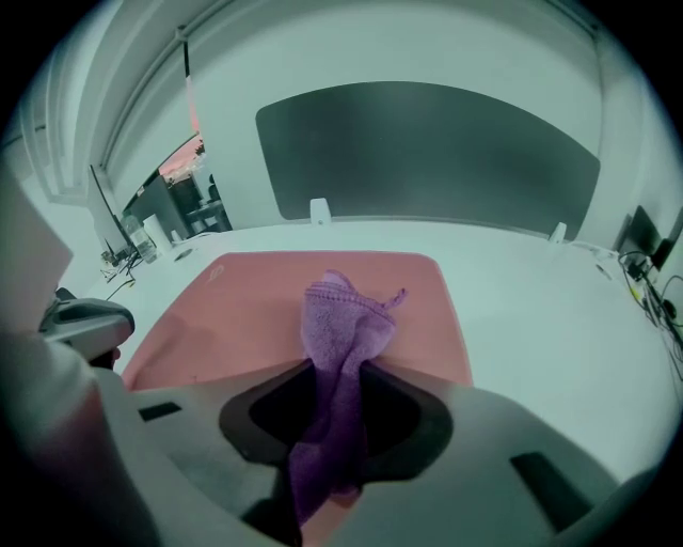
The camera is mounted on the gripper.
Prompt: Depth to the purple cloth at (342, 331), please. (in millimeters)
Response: 94

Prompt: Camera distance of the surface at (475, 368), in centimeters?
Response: 9.6

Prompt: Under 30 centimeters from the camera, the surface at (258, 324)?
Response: yes

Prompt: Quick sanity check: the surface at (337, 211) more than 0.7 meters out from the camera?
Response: no

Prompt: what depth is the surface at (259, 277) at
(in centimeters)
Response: 21.6

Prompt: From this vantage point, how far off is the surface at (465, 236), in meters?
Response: 0.244

